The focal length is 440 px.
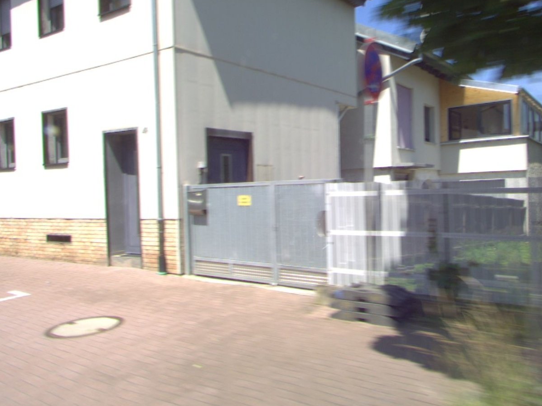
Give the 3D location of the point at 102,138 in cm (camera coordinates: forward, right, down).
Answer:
(910, -324, -121)

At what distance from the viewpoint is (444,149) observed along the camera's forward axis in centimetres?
1521

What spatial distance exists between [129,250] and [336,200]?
544 centimetres

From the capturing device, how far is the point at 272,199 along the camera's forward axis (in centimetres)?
672

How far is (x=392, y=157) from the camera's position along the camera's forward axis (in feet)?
40.6

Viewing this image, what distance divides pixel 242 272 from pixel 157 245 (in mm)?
1918

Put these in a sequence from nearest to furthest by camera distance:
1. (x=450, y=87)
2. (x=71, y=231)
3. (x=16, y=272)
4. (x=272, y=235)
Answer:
(x=450, y=87) < (x=272, y=235) < (x=16, y=272) < (x=71, y=231)

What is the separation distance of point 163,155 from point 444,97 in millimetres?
11021

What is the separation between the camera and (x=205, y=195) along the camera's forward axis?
775 centimetres

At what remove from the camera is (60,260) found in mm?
10069

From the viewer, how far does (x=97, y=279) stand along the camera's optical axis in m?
7.83

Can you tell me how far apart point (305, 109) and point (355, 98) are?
2.19 meters

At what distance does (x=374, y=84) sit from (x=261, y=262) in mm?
3265

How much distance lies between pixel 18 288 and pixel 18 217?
4.15 meters

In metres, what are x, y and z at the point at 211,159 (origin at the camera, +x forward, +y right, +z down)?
(8.57, -1.09, -0.80)

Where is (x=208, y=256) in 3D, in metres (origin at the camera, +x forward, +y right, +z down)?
(7.78, -1.05, 0.88)

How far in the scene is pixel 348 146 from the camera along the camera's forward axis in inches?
528

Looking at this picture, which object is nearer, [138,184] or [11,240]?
[138,184]

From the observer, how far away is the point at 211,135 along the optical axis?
8398 millimetres

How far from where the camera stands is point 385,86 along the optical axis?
15.5ft

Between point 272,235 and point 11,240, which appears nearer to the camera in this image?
point 272,235

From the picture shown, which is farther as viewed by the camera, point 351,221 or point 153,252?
point 153,252

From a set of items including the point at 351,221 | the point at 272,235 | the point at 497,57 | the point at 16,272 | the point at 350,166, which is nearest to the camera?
the point at 497,57
